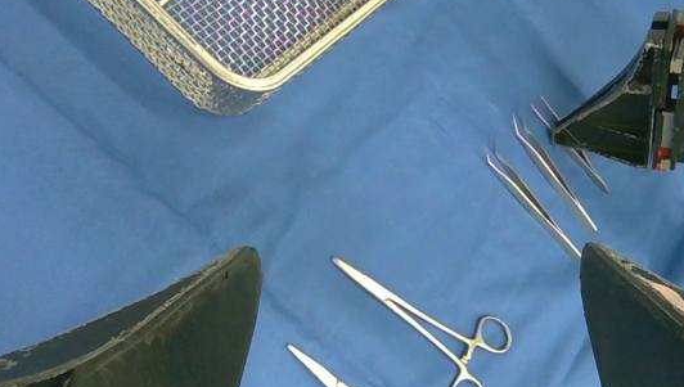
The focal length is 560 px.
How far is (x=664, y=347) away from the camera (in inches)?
3.51

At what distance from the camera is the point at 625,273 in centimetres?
11.0

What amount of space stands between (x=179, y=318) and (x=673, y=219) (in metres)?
0.488

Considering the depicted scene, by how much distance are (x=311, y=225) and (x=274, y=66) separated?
0.341 feet

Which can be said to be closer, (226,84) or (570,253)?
(226,84)

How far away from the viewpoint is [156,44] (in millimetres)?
301

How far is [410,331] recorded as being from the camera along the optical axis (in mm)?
353

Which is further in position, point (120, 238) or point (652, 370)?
point (120, 238)

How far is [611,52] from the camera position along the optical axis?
49.5 cm

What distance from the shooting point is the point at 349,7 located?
1.289 feet

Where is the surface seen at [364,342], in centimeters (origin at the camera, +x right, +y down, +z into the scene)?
(1.5, 9.1, 34.1)

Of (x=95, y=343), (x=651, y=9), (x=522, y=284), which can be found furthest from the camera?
(x=651, y=9)

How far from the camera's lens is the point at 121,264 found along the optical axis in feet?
0.998

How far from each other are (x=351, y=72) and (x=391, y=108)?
37 mm

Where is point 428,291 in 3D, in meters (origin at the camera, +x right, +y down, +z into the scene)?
(0.058, 0.065, 0.365)

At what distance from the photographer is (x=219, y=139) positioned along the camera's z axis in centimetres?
33.9

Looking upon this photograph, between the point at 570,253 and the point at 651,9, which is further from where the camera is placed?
the point at 651,9

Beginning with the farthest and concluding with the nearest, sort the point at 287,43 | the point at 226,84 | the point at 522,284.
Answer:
the point at 522,284
the point at 287,43
the point at 226,84

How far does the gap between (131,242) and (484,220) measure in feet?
0.749

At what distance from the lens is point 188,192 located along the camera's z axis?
1.066ft

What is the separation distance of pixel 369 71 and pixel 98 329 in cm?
31.5

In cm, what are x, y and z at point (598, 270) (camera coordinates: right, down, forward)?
(6.1, 1.8, 12.5)

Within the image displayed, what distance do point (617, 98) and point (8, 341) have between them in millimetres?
385
